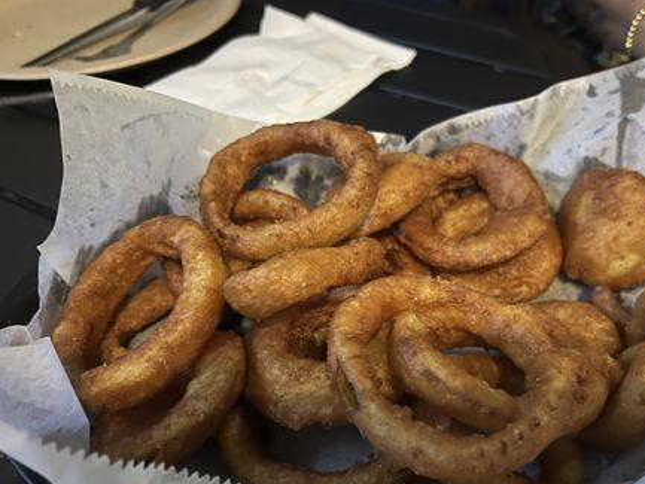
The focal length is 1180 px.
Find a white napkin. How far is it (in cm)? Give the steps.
Pixel: (288, 69)
Edges: (148, 87), (413, 51)
Size in pixels = √((413 − 148)² + (87 − 51)²) = 267 px
Real size ≈ 13.3 cm
Distance = focal length × real size / size in pixels = 1180 × 13.3 / 267 = 58.8 cm
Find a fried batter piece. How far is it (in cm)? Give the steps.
Pixel: (612, 228)
Edges: (611, 169), (614, 288)
Size in pixels = √((614 − 611)² + (288 − 169)²) = 119 px
Real size ≈ 4.7 cm
Distance = focal length × real size / size in pixels = 1180 × 4.7 / 119 = 46.6 cm
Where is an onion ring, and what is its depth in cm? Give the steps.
Pixel: (519, 338)
Edges: (328, 350), (596, 413)
Size in pixels = √((596 − 328)² + (413 − 350)²) = 275 px
Real size ≈ 8.9 cm
Distance = focal length × real size / size in pixels = 1180 × 8.9 / 275 = 38.2 cm
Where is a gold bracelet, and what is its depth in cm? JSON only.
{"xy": [638, 21], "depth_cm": 56.1}
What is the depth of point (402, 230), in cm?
46.6
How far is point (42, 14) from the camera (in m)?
0.638
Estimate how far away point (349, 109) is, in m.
0.570
